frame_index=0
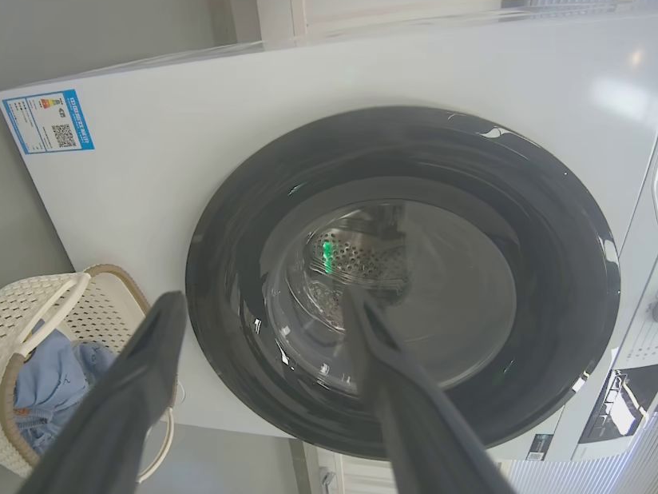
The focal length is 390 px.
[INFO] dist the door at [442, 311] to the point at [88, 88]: 47.6cm
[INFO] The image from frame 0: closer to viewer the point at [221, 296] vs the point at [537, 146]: the point at [537, 146]
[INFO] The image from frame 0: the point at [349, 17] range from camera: 86.6cm
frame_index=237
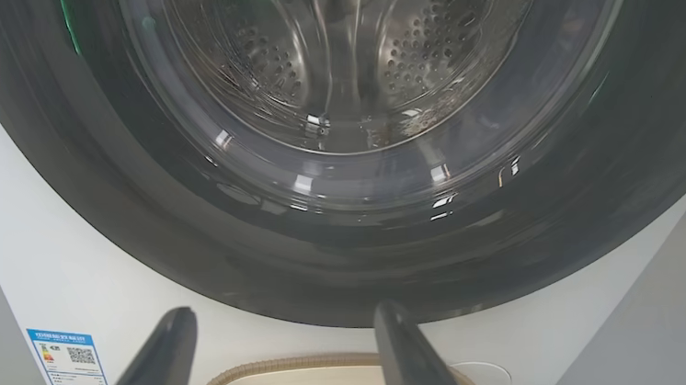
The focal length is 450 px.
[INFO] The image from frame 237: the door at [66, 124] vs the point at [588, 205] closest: the door at [66, 124]
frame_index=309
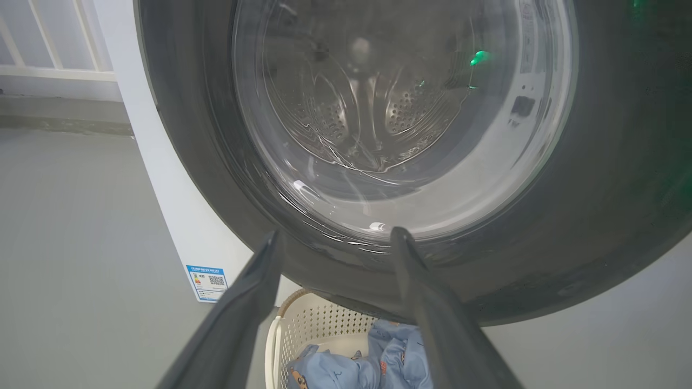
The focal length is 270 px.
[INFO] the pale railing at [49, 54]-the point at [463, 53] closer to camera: the point at [463, 53]
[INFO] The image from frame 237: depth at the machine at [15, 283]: 36.8cm
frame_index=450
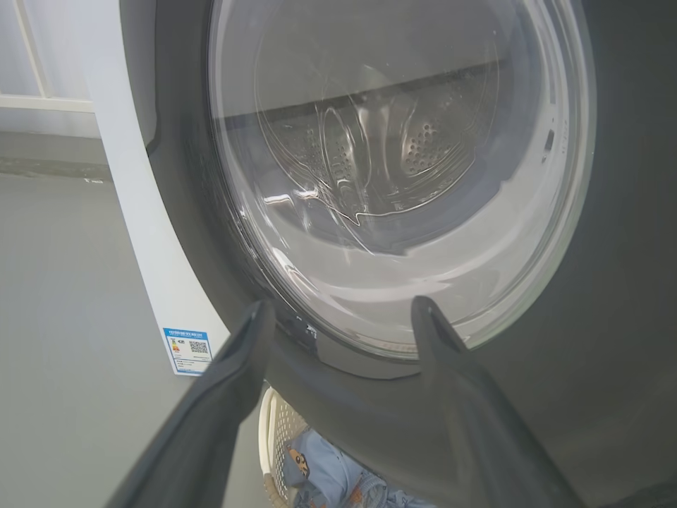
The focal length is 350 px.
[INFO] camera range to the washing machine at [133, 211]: 40.6cm
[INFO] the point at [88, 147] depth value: 113.3cm
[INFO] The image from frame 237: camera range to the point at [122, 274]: 36.7cm
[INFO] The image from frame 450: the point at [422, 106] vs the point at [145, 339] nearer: the point at [422, 106]
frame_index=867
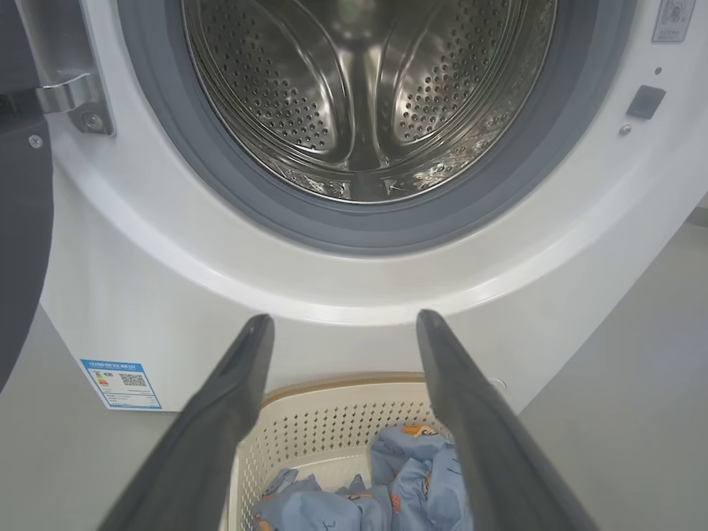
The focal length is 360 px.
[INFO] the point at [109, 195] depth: 26.2cm
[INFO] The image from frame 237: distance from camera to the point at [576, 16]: 29.5cm
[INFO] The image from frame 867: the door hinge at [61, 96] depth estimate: 19.7cm
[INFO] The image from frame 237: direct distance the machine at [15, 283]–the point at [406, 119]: 36.0cm
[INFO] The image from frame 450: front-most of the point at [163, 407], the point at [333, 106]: the point at [333, 106]
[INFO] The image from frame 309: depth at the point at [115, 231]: 67.0cm
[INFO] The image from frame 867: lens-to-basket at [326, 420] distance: 43.6cm
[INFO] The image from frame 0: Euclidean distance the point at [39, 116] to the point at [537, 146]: 49.6cm
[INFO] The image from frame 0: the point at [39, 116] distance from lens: 39.1cm
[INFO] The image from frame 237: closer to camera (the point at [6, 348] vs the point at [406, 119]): the point at [406, 119]
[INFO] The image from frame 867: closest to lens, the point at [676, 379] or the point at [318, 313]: the point at [318, 313]
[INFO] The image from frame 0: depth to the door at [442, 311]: 51.1cm
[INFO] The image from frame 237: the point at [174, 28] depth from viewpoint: 28.8cm
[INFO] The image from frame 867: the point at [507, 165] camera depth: 29.4cm
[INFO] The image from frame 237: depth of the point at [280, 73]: 32.7cm
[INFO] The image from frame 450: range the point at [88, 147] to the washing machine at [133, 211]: 97.2cm
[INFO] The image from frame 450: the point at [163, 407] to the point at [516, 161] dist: 60.0cm
